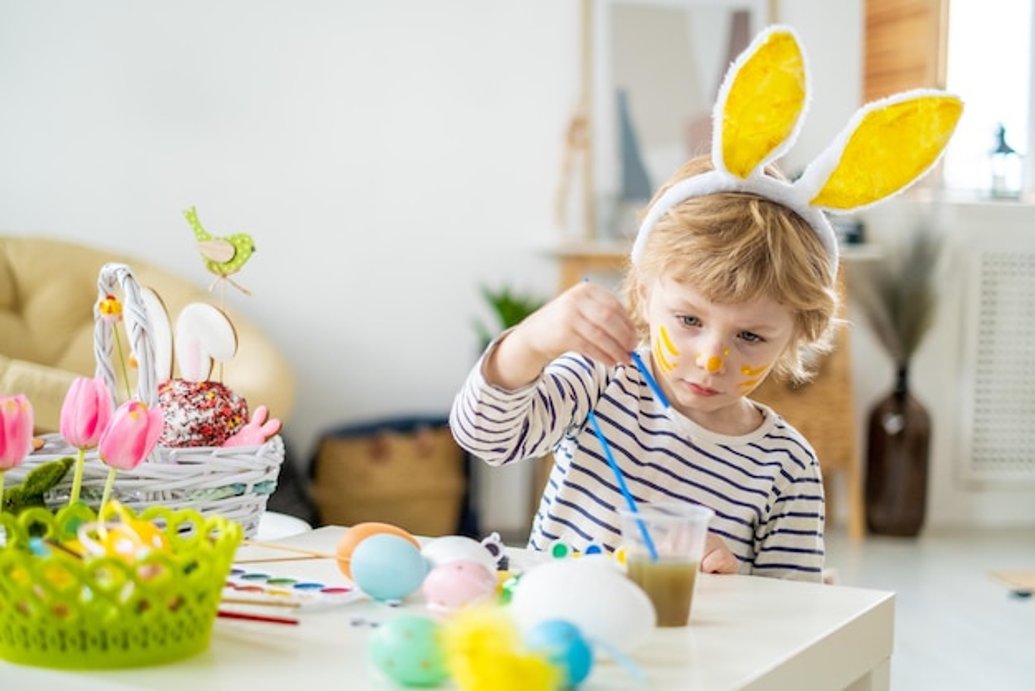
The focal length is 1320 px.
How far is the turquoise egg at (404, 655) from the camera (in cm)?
76.7
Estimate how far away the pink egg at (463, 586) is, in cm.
96.7
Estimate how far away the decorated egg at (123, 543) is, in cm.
89.5
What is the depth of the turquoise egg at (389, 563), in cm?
99.0
